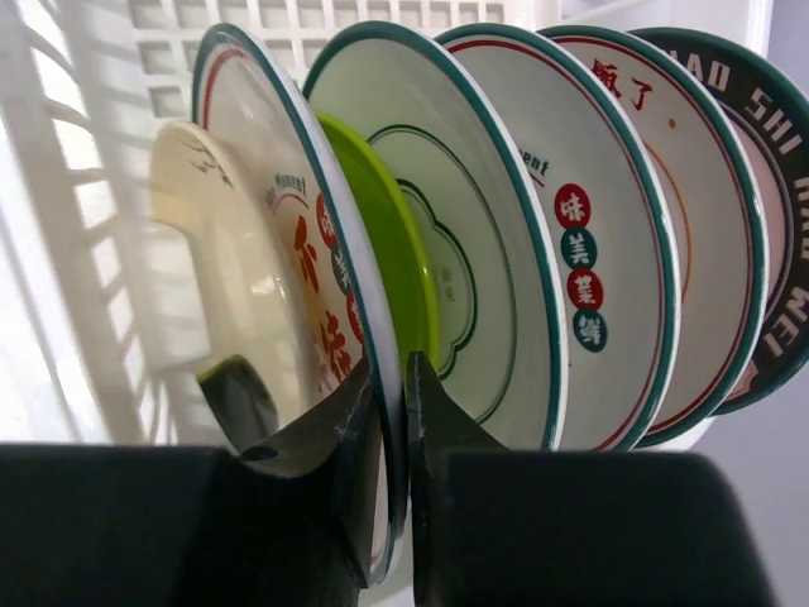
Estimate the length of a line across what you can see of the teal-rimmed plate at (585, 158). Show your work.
Physical size ≈ 14.4 cm
Edge pixels: (523, 30), (645, 430)
Size in pixels = √((645 − 523)² + (430 − 30)²) = 418 px
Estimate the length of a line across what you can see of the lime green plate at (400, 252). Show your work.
Physical size ≈ 8.8 cm
Edge pixels: (354, 133), (433, 365)
Size in pixels = √((433 − 354)² + (365 − 133)²) = 245 px
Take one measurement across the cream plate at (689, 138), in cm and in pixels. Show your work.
Physical size ≈ 14.1 cm
Edge pixels: (632, 36), (719, 403)
Size in pixels = √((719 − 632)² + (403 − 36)²) = 377 px
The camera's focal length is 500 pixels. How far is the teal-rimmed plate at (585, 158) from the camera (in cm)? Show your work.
Distance from the camera = focal length × physical size ÷ size in pixels = 500 × 14.4 ÷ 418 = 17.2 cm
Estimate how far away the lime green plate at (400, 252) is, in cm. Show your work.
Distance from the camera = focal length × physical size ÷ size in pixels = 500 × 8.8 ÷ 245 = 18.0 cm
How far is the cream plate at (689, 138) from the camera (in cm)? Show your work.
Distance from the camera = focal length × physical size ÷ size in pixels = 500 × 14.1 ÷ 377 = 18.7 cm
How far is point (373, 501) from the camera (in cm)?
11.6
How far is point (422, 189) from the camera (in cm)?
18.3
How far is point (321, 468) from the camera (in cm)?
6.3
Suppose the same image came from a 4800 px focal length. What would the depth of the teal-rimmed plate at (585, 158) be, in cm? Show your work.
Distance from the camera = focal length × physical size ÷ size in pixels = 4800 × 14.4 ÷ 418 = 165.4 cm
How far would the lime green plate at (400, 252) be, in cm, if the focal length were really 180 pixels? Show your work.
Distance from the camera = focal length × physical size ÷ size in pixels = 180 × 8.8 ÷ 245 = 6.5 cm
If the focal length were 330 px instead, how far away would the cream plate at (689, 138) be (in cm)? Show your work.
Distance from the camera = focal length × physical size ÷ size in pixels = 330 × 14.1 ÷ 377 = 12.3 cm
